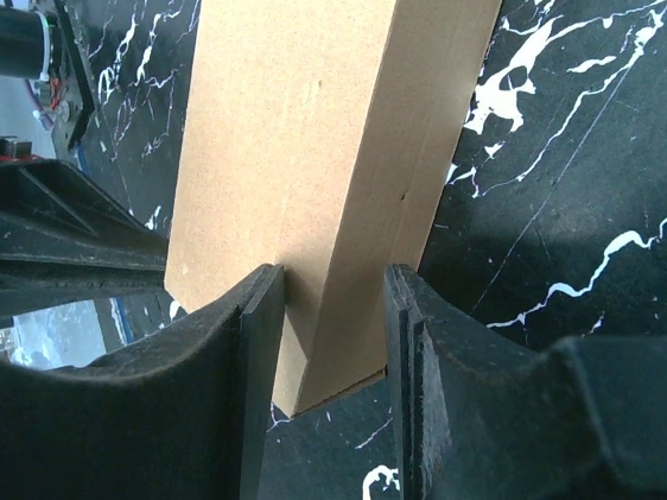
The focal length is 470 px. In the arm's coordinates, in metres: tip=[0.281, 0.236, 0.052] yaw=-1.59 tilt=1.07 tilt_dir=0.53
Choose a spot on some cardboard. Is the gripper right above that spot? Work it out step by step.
Cardboard: pixel (343, 39)
Spot straight below the gripper: (333, 271)
Gap right in the image ≈ 0.019 m
Gap up in the image ≈ 0.065 m
Image right, in the arm's axes = (cos(yaw), sin(yaw)) = (cos(-1.59), sin(-1.59)) = (-0.019, -1.000)
Image up, in the arm's axes = (-sin(yaw), cos(yaw)) = (1.000, -0.019)
Move = gap right * image right + gap up * image up = 0.019 * (-0.019, -1.000) + 0.065 * (1.000, -0.019) = (0.065, -0.020) m
Goal = tip + move = (0.281, 0.236) + (0.065, -0.020) = (0.346, 0.216) m
Distance to move = sqrt(0.065^2 + (-0.020)^2) = 0.068 m
Lined up (within 0.02 m)? 0.068 >= 0.02, so no
